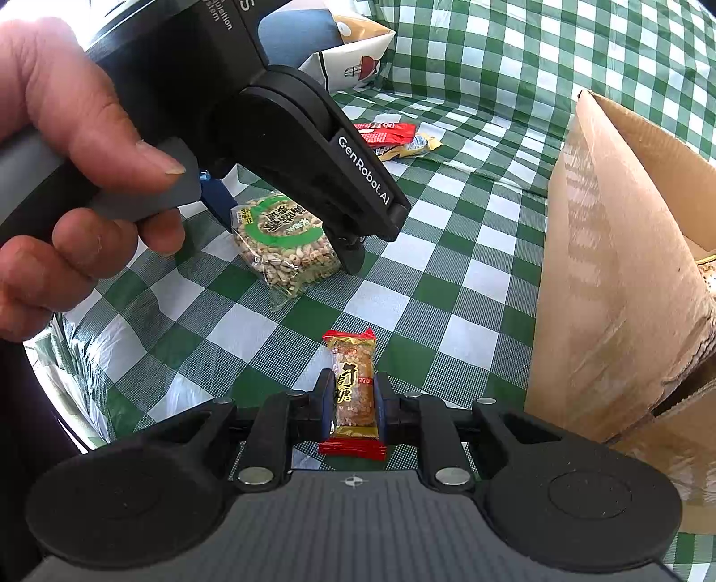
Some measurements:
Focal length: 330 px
Euclidean the spot at 276,546–the white printed bag at 358,58 (cm): 53.7
more remote of the white printed bag at 358,58 and the spot at 276,546: white printed bag at 358,58
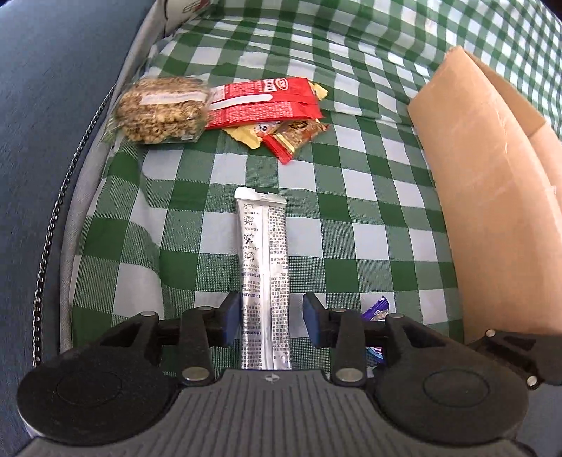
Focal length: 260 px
Euclidean the spot at 223,255–the green-and-white checked cloth at 351,210 (cm): 11.4
